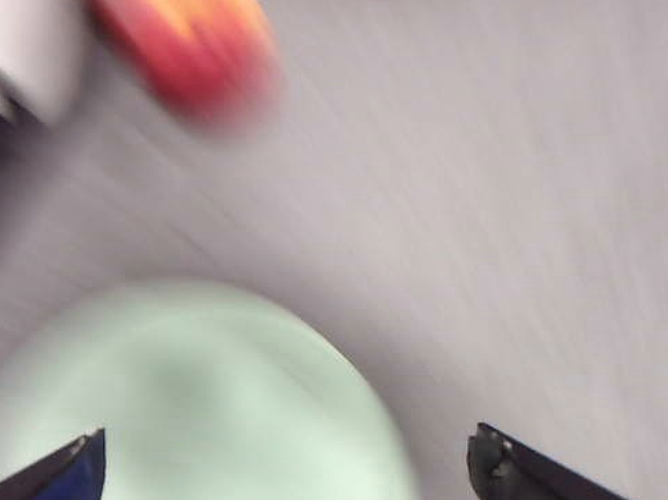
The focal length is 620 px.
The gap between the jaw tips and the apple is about 24.3 centimetres.
